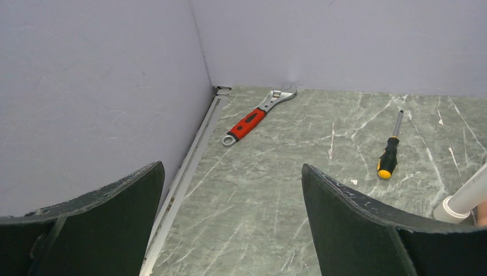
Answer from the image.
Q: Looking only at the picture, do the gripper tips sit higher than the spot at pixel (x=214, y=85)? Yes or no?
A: No.
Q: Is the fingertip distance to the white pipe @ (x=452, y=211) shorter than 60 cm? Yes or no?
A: yes
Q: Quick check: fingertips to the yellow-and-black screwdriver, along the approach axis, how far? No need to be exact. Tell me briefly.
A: Around 18 cm forward.
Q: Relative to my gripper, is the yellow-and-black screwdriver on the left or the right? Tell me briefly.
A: Going by the photo, right.
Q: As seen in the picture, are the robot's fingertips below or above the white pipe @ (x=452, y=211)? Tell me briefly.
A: In the picture, the robot's fingertips are above the white pipe @ (x=452, y=211).
